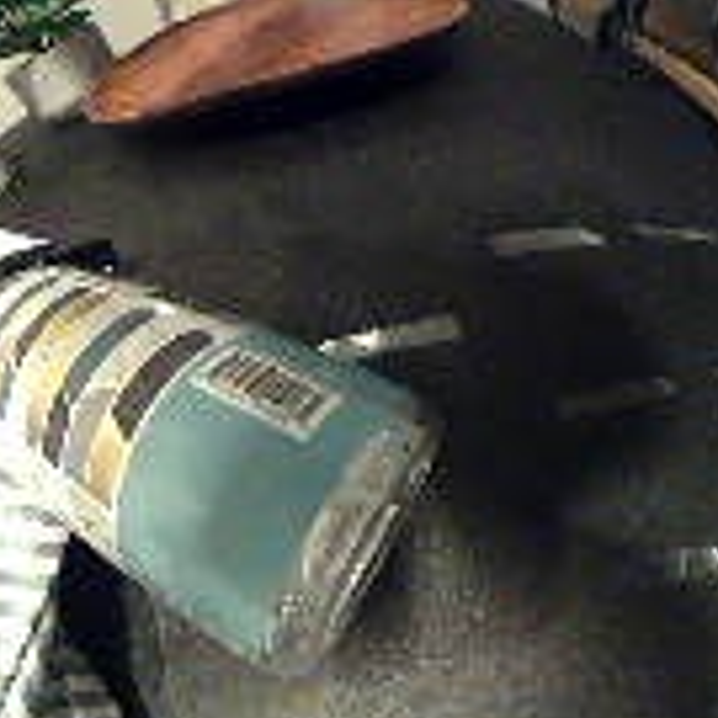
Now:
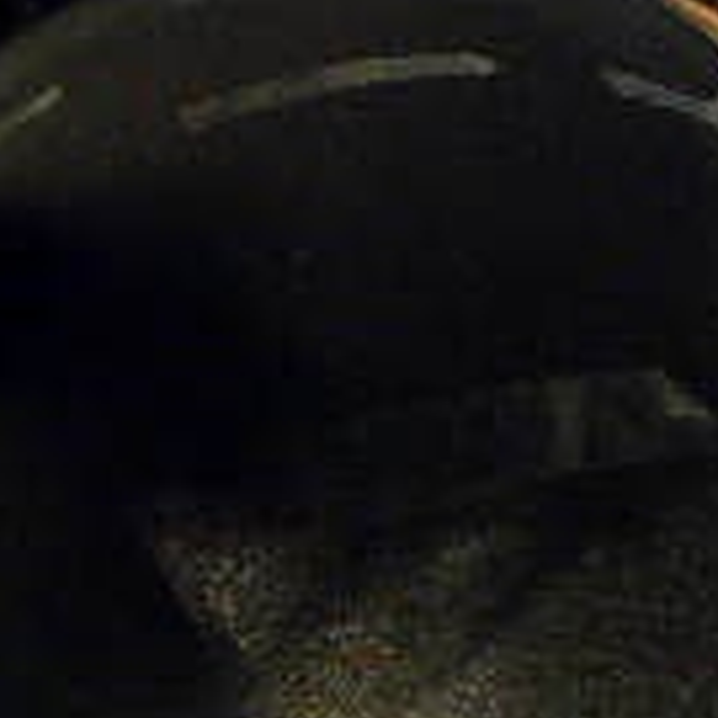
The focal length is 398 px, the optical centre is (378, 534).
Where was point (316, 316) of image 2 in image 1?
[616, 526]
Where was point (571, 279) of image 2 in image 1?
[688, 513]
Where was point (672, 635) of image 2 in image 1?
[707, 636]
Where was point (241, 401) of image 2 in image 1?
[595, 552]
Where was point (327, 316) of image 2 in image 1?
[619, 527]
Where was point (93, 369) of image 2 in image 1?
[541, 530]
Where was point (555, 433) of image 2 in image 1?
[677, 569]
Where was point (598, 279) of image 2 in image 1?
[696, 512]
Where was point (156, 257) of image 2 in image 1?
[562, 489]
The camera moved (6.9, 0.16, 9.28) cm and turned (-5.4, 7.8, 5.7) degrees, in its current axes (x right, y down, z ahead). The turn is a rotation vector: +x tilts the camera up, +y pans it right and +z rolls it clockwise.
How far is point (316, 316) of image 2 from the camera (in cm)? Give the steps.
Match in image 1: (616, 526)
Lens distortion: too large to triangulate
Depth ≈ 3.9 cm
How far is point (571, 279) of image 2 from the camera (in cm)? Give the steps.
Match in image 1: (688, 513)
Lens distortion: too large to triangulate
Depth ≈ 4.1 cm
